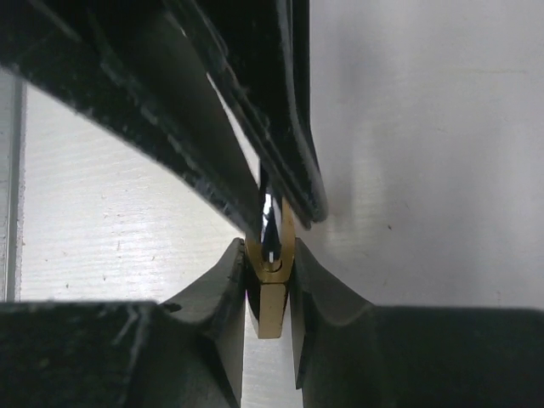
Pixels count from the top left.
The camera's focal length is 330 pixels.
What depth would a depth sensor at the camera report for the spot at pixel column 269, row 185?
Approximately 3.9 inches.
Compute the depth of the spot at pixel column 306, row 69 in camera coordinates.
The camera is 3.9 inches from the spot at pixel column 306, row 69.
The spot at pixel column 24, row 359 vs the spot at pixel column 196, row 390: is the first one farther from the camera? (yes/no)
no
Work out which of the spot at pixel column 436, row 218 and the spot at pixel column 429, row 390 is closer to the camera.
The spot at pixel column 429, row 390 is closer.
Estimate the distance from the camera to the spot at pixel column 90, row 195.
It's about 7.9 inches away.
